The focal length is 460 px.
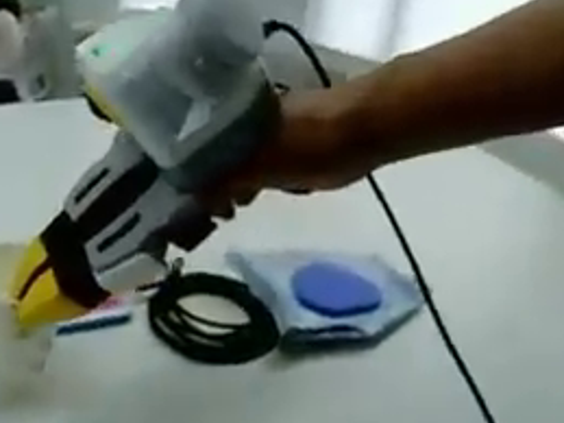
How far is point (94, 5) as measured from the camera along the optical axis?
4.550 m

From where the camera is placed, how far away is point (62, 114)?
0.832 m

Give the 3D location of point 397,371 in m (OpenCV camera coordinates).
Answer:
(0.099, 0.130, 0.362)

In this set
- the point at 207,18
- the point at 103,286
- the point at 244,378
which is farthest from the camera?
the point at 244,378

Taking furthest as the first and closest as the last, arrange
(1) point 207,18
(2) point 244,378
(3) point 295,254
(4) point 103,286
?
1. (3) point 295,254
2. (2) point 244,378
3. (4) point 103,286
4. (1) point 207,18

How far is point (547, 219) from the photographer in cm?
89.6

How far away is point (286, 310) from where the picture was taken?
1.302 ft

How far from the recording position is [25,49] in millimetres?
2267

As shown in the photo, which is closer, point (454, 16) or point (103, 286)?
point (103, 286)

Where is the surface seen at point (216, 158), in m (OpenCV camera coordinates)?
(-0.031, -0.026, 0.220)

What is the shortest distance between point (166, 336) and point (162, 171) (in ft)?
0.561

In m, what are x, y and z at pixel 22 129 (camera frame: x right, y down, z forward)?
(-0.456, -0.158, 0.727)

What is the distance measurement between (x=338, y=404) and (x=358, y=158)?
0.185 meters

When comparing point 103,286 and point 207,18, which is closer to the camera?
point 207,18

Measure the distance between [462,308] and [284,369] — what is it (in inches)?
9.32

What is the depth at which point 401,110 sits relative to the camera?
0.760 ft

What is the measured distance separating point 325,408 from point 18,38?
2714 millimetres

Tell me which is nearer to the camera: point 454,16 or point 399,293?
point 399,293

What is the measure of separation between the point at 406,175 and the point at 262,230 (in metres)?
0.444

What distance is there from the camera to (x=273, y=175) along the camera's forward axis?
246 mm

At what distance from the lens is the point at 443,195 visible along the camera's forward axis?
0.815m

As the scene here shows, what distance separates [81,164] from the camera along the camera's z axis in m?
0.620

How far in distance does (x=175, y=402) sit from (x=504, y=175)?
111.1cm
